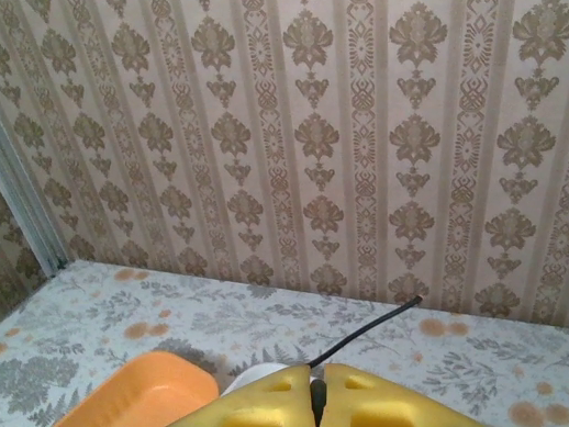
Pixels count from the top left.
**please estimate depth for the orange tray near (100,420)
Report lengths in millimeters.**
579 millimeters

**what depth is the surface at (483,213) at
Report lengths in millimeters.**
601 millimeters

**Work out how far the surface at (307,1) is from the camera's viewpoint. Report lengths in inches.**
21.3 inches

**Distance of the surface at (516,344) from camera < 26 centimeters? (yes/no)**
No

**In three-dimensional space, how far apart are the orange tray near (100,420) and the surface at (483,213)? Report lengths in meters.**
0.602 meters

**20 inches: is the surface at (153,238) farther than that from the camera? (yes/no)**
Yes

